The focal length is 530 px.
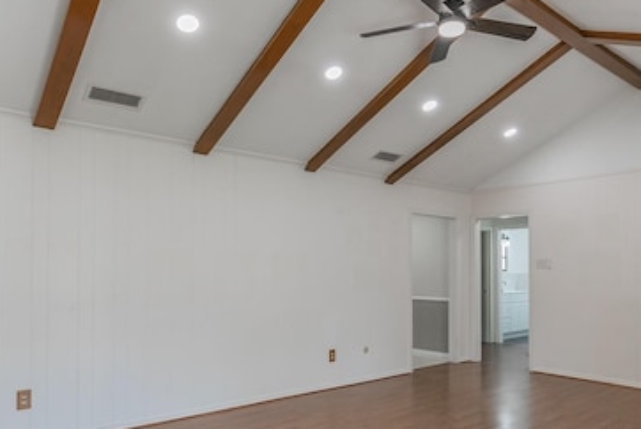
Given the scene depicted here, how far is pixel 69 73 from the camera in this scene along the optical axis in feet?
12.1

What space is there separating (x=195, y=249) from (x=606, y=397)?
4.39 metres

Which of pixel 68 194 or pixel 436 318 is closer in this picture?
pixel 68 194

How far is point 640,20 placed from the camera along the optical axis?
4.01m

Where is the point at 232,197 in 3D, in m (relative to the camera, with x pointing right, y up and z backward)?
(-0.83, 0.14, -5.20)

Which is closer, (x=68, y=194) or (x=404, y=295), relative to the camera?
(x=68, y=194)

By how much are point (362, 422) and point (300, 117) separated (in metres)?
2.80

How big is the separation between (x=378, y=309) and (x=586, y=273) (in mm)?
2543

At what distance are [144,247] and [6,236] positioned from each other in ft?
3.27

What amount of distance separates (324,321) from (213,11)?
340 cm

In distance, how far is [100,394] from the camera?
426 centimetres

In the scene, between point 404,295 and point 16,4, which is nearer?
point 16,4

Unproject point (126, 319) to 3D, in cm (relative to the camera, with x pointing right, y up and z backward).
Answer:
(-160, -89, -444)

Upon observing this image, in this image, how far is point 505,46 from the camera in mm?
4704

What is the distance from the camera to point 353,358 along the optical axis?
6042 mm

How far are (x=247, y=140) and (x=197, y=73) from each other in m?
1.06

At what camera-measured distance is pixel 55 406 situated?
4.06 m

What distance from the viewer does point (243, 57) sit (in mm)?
4090

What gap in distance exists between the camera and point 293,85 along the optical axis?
4564 millimetres

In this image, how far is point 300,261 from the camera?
5.65m

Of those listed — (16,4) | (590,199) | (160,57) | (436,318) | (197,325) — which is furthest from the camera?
(436,318)

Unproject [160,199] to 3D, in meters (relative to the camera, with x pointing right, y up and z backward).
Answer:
(-1.39, 0.11, -4.74)

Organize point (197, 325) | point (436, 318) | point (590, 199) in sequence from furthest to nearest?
1. point (436, 318)
2. point (590, 199)
3. point (197, 325)
